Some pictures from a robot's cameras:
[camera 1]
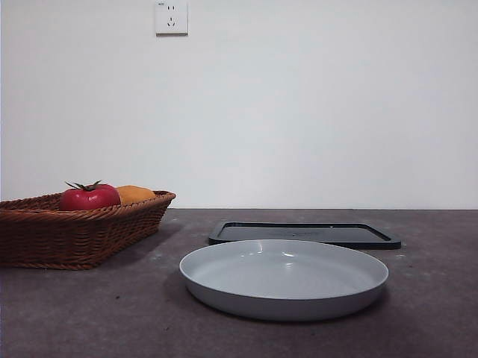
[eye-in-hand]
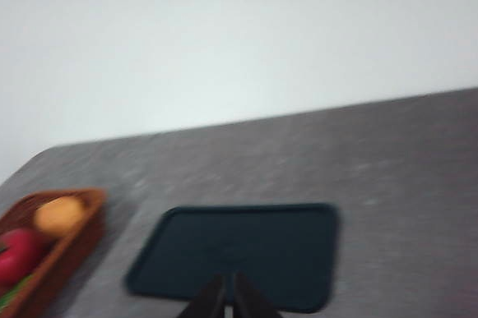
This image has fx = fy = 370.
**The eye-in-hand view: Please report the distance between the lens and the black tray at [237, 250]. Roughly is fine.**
The camera is separated from the black tray at [237, 250] by 0.47m.

